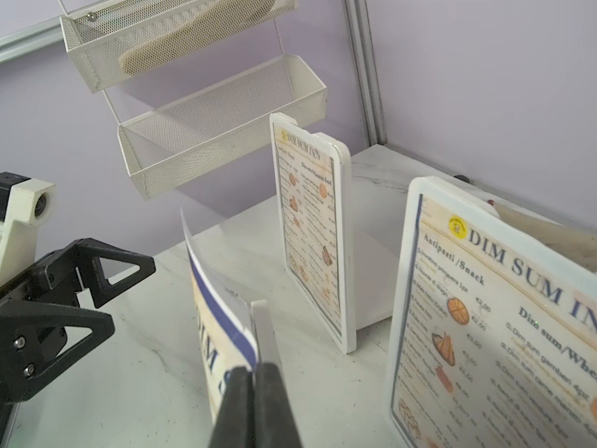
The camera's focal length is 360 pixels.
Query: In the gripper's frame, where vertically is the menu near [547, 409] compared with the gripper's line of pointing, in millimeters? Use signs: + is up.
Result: -78
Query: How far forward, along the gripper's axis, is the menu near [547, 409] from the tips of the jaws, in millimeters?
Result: 45
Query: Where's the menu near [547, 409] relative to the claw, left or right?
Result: right
